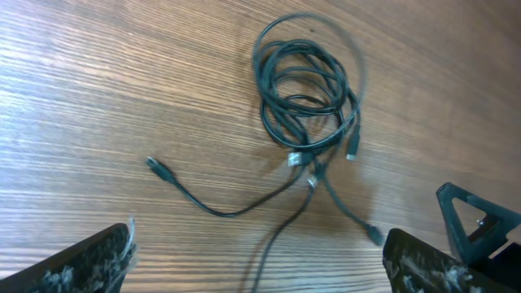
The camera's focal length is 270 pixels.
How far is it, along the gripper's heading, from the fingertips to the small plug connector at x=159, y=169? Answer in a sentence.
Depth-wise, along the approach, the small plug connector at x=159, y=169 lies in front of the fingers by 11.5 centimeters.
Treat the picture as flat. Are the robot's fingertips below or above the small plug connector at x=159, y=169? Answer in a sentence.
The robot's fingertips appear below the small plug connector at x=159, y=169 in the picture.
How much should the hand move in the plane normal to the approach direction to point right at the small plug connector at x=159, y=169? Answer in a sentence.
The sideways and vertical offset from the gripper's axis to the small plug connector at x=159, y=169 is 8.2 centimeters to the left and 3.9 centimeters down.
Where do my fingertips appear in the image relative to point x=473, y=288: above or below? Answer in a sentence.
In the image, the fingertips are above point x=473, y=288.
